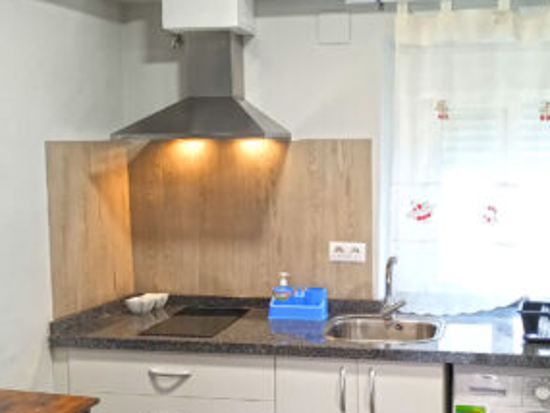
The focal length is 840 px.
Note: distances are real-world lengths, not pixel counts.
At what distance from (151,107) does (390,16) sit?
110 cm

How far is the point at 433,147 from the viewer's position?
3.33 m

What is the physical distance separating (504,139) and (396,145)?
1.39 feet

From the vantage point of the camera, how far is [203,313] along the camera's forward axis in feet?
11.6

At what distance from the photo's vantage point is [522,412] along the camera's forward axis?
2.78m

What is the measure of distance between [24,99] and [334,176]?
1.26m

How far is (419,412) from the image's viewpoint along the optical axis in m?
2.87

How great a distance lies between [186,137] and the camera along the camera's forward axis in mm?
3239

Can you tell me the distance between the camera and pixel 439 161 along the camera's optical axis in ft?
10.9

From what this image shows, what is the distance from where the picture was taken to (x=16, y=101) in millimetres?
2997

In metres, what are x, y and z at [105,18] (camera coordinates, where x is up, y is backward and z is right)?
(0.79, -3.60, -0.71)

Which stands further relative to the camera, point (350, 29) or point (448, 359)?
point (350, 29)

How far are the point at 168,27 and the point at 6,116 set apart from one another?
792 millimetres

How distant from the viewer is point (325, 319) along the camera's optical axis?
11.1ft

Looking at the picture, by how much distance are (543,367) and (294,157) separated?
1376 millimetres

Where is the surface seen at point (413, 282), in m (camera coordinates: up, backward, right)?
(-0.31, -3.39, 0.57)

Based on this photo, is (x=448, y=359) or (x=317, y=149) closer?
(x=448, y=359)

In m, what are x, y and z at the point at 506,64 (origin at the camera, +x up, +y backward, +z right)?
(0.55, -3.24, 0.90)

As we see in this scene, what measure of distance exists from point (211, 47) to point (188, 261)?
0.93m

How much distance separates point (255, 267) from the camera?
3.63 m

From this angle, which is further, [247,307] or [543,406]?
[247,307]
